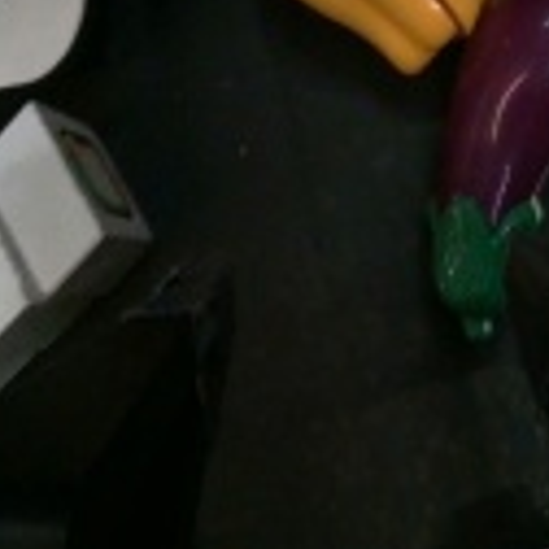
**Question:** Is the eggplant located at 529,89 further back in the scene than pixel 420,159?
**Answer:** no

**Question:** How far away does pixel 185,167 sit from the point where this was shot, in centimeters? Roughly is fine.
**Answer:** 22

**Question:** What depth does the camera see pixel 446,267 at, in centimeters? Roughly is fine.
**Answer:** 18

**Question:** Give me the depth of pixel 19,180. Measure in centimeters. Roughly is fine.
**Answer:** 19

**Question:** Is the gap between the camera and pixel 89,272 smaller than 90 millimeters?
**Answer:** no

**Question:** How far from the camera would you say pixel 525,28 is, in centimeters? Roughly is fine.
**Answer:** 17

